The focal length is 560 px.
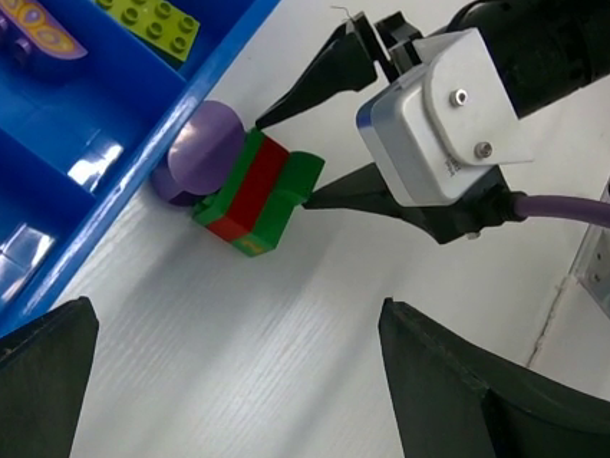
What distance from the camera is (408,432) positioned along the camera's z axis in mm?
125

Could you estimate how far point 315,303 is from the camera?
38.5 centimetres

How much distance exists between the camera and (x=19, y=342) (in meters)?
0.107

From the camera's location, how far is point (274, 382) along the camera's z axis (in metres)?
0.356

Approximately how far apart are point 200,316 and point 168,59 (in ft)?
0.515

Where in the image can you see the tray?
[105, 207]

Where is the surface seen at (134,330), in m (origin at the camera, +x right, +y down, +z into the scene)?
(-0.098, 0.058, 0.314)

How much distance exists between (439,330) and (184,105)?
189 millimetres

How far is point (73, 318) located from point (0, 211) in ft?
0.610

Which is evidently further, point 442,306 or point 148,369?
point 442,306

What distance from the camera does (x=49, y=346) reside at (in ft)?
0.376

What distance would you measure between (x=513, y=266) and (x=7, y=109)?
0.415 meters

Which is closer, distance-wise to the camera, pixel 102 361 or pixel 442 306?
pixel 102 361

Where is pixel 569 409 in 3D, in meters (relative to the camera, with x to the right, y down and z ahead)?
(0.035, 0.024, 0.078)

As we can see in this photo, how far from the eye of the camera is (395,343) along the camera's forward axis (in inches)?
5.36

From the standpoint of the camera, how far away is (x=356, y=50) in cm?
24.4

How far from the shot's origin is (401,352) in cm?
13.2
